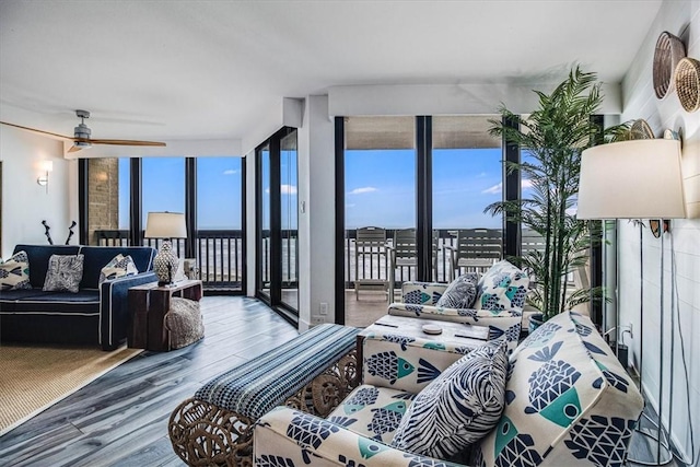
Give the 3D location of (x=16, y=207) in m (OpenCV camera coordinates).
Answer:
(-4.57, -0.36, 5.18)

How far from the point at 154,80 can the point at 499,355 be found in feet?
12.6

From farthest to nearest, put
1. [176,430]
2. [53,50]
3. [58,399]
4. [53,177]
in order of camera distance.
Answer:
[53,177], [53,50], [58,399], [176,430]

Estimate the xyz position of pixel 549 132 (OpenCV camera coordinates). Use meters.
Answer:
(1.53, -0.77, 2.90)

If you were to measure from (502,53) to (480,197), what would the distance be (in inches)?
54.0

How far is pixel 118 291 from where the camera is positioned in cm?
347

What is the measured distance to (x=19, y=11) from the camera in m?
2.44

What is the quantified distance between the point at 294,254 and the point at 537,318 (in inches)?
110

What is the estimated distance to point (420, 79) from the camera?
11.7 feet

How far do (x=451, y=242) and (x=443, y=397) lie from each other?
3.09 m

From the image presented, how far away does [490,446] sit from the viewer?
0.93m

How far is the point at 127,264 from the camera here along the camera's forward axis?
12.6 ft

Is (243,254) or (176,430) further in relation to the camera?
(243,254)

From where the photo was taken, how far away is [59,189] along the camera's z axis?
597 centimetres

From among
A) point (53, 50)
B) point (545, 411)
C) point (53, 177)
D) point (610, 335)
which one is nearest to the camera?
point (545, 411)

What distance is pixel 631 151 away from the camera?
5.47 ft

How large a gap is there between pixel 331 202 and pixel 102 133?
13.4 feet

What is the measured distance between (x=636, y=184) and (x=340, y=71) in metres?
2.53

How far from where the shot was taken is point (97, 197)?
630cm

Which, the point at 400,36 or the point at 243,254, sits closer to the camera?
the point at 400,36

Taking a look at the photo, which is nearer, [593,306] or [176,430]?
[176,430]

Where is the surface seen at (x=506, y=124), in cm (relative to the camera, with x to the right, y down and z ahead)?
(157, -109, 378)

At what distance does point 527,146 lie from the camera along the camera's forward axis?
3059 mm
